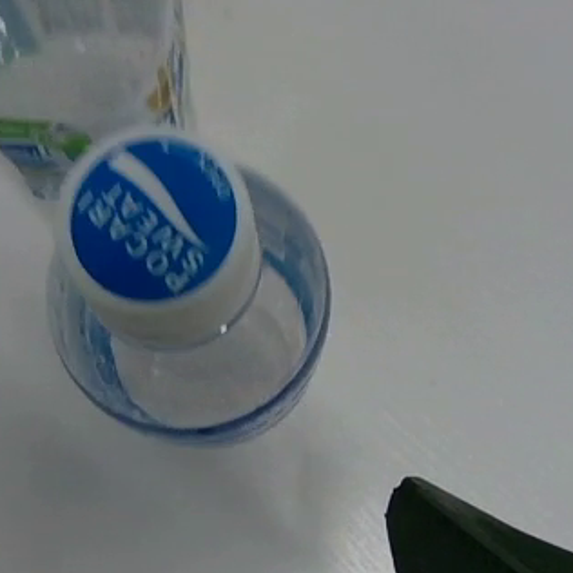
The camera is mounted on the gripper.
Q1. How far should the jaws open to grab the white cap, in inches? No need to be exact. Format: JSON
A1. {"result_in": 1}

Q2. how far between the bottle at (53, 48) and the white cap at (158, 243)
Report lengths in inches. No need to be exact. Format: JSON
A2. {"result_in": 3}

